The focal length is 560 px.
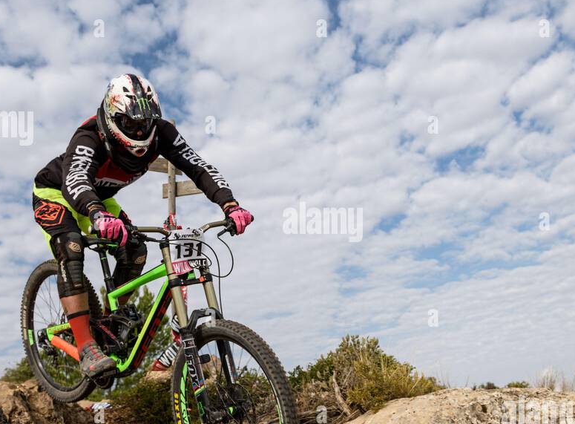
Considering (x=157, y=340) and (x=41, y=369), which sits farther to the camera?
(x=157, y=340)

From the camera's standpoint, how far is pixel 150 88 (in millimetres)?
6172

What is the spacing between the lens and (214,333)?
202 inches

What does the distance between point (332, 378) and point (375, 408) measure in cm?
113

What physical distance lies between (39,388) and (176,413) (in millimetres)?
3378

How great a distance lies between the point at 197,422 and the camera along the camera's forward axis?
581cm

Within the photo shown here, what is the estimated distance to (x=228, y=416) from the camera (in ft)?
16.5

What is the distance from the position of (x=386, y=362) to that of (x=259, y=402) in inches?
70.4

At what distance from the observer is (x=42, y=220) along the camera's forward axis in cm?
687

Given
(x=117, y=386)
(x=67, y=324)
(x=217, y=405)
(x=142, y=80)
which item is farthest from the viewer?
(x=117, y=386)

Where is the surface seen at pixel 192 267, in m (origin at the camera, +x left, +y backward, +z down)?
(0.92, -5.51, 0.55)

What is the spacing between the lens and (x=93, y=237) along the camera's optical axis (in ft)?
21.3

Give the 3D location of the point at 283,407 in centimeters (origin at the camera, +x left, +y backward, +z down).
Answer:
(4, -462, 164)

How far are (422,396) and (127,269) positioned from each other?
3856mm

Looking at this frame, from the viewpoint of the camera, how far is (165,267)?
18.5ft

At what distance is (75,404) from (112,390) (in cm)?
568

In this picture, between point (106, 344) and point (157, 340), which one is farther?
point (157, 340)

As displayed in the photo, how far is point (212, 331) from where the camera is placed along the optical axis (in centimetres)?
515

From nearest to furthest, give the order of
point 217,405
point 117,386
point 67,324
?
point 217,405 < point 67,324 < point 117,386

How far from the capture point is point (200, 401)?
5.16 meters

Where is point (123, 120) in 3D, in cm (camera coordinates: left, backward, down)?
(172, -617, -95)

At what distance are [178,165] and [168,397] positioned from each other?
303 centimetres

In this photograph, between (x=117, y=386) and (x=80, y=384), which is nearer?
(x=80, y=384)
